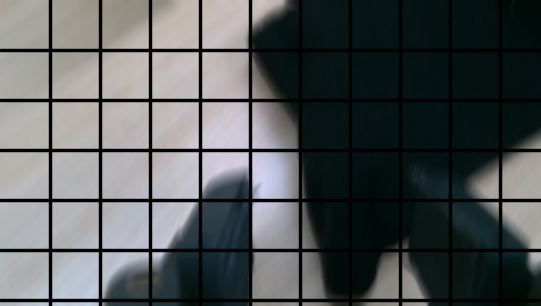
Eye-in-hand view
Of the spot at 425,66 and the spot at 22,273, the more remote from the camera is the spot at 425,66.
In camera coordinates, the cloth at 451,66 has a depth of 15.3 cm.
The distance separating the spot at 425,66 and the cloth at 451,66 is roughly 1.0 cm.
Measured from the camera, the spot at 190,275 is 7.3 cm away.
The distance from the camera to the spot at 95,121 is 14.7 cm.
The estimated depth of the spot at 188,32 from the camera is 16.2 cm.
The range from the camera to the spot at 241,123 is 15.0 cm.
